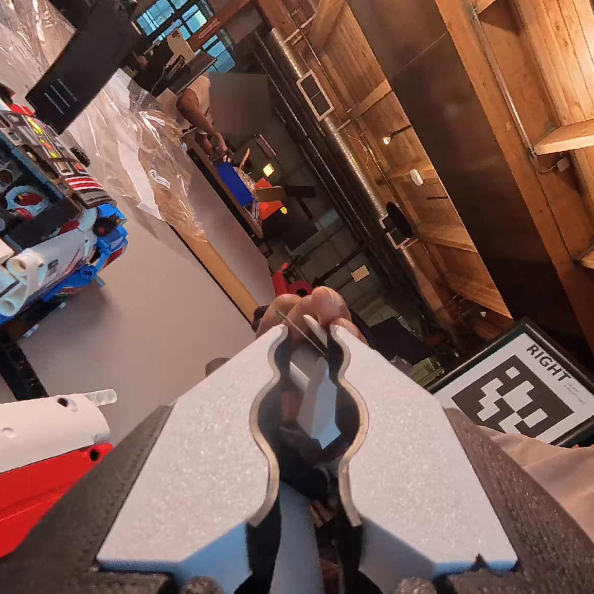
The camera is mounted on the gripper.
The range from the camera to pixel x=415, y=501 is 67 millimetres.
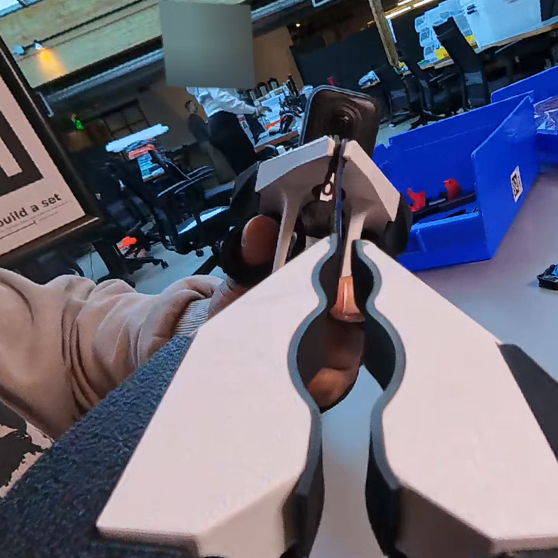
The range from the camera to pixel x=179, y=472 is 73 millimetres.
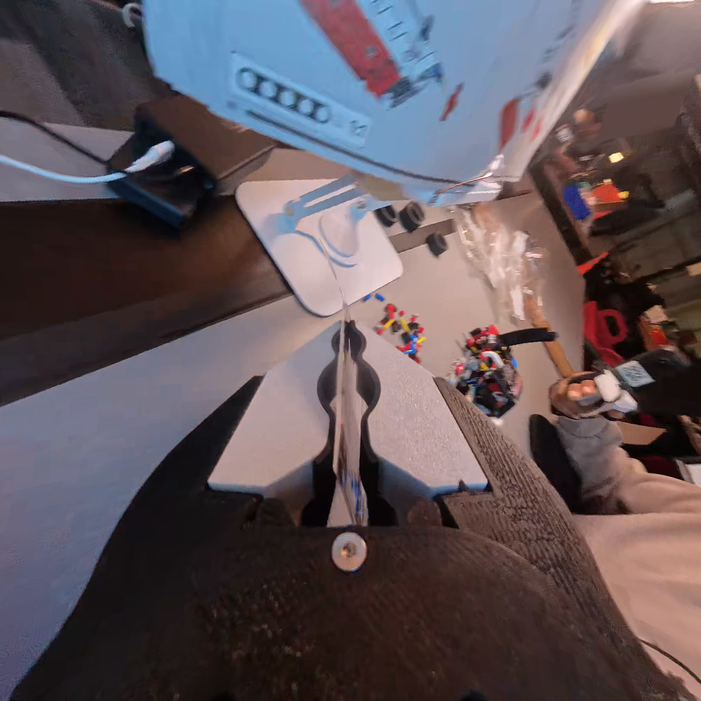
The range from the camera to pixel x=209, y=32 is 108 millimetres.
